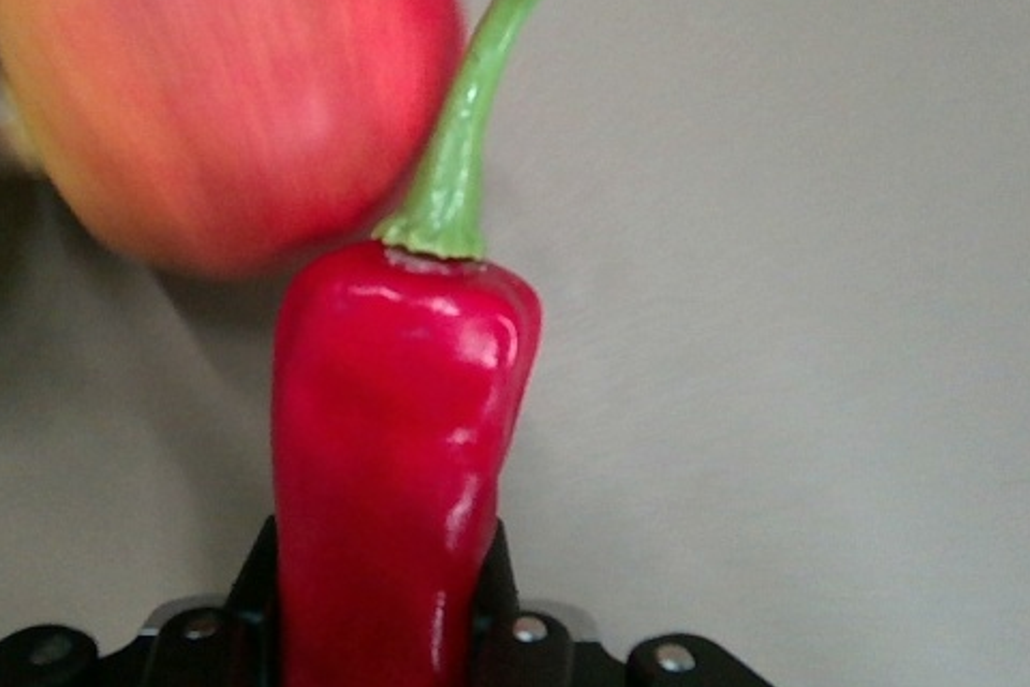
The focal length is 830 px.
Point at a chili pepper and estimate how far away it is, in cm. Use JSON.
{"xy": [408, 338], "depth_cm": 10.6}
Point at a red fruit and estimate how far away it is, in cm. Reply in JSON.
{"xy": [222, 1], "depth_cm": 10.8}
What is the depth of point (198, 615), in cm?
12.0
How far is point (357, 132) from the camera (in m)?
0.116
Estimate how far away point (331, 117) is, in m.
0.114
